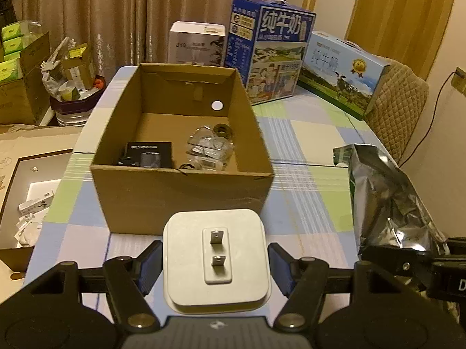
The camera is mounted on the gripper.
Which is farther out, the blue milk carton box at column 268, row 34 or the white plug-in charger at column 215, row 253?
Answer: The blue milk carton box.
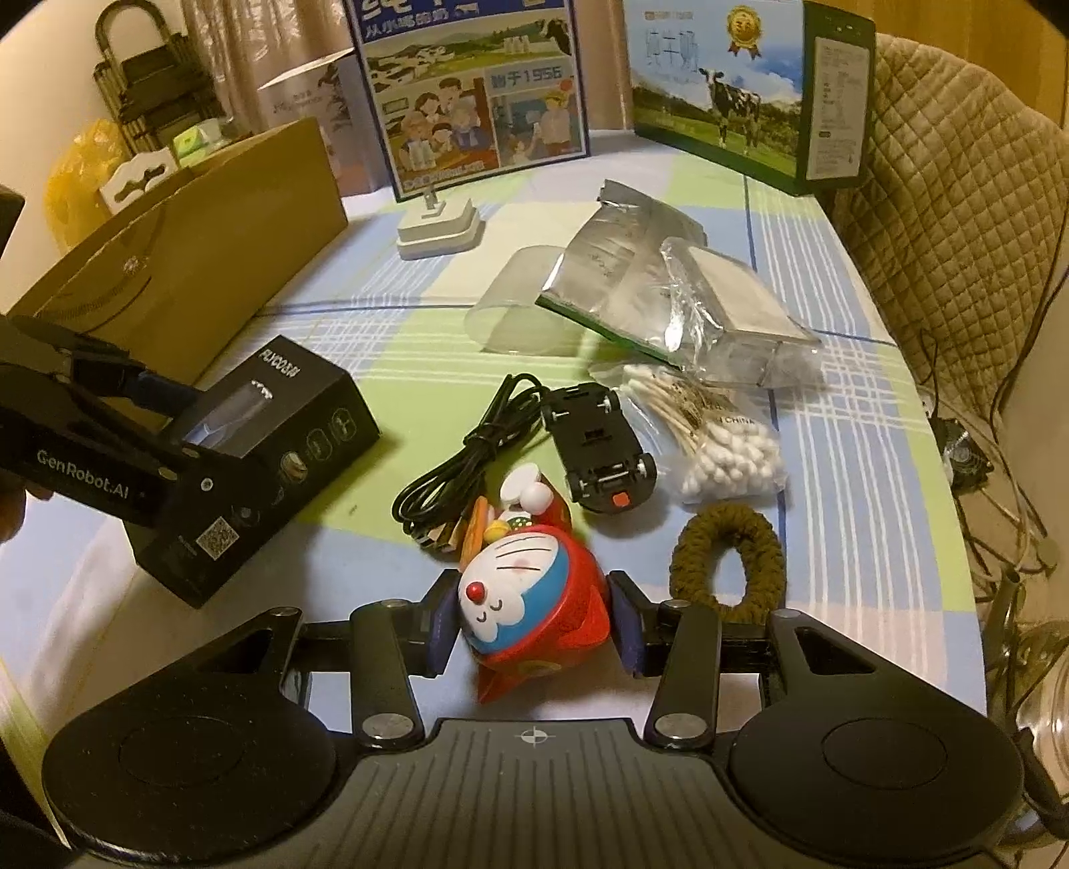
Which is farther out, the black box at column 287, row 412 or the toy at column 532, row 595?
Answer: The black box.
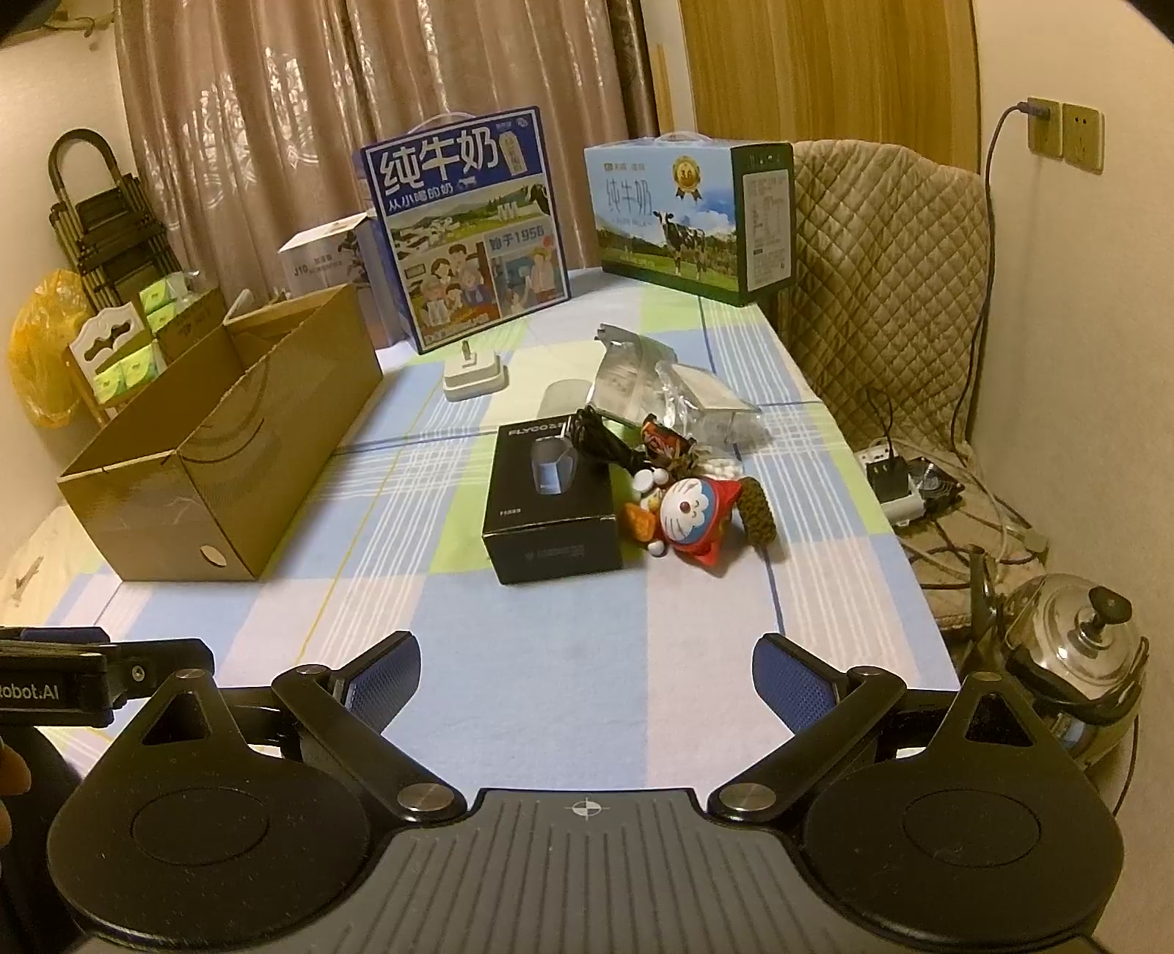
Which is farther out, the black box at column 552, row 525 or the small white box at column 336, row 253?
Answer: The small white box.
